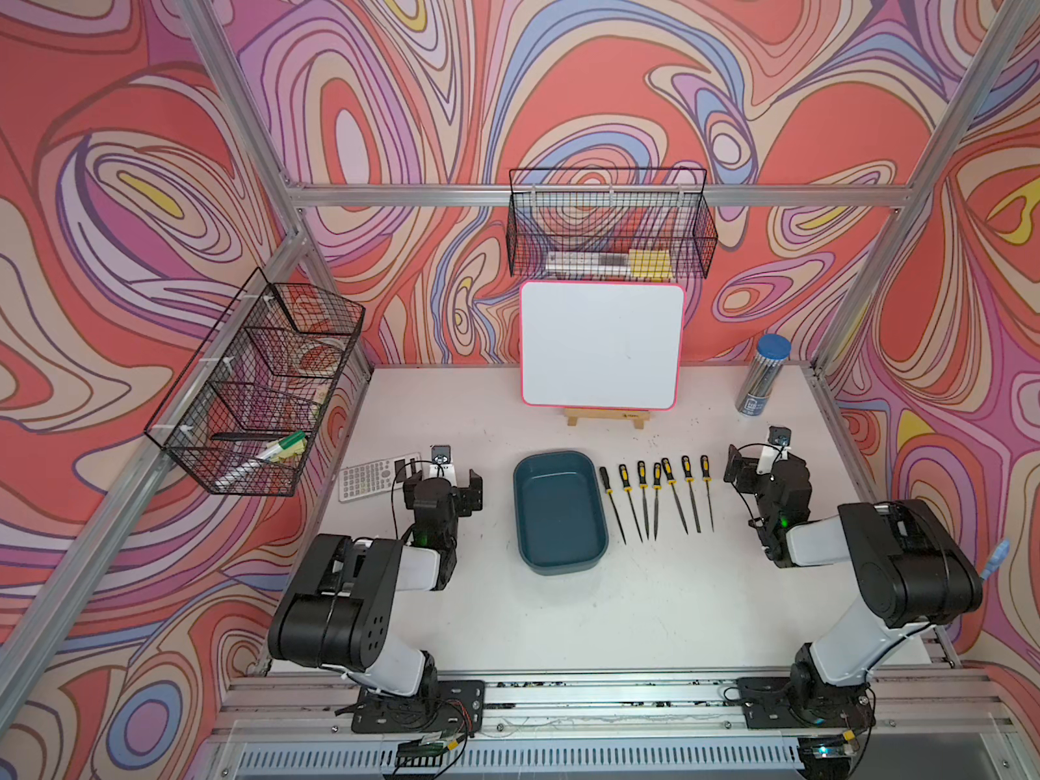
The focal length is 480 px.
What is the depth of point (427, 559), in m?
0.66
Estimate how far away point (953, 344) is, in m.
0.83
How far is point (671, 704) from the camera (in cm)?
76.4
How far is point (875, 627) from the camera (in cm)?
52.4
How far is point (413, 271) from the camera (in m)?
1.06
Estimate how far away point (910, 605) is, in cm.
47.4
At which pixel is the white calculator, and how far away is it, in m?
(363, 479), 0.999 m
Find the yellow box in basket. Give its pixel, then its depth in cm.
(645, 266), 83.8 cm
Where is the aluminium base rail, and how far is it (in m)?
(533, 724), 0.738 m
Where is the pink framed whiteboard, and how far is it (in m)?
(584, 344), 1.026 m
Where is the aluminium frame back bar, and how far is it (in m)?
(887, 196), 0.912 m
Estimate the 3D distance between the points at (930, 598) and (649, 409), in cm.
65.1
